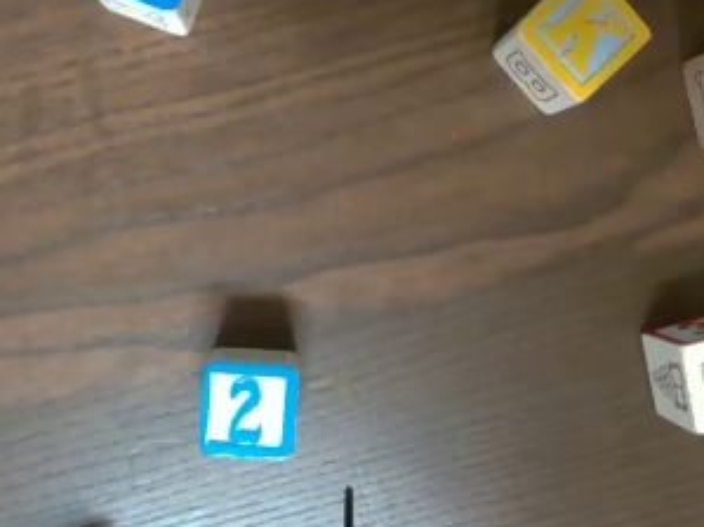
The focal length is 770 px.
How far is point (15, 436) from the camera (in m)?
0.270
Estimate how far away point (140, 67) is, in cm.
25.5
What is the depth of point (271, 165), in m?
0.260
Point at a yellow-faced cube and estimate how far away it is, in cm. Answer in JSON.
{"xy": [580, 34], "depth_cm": 22.6}
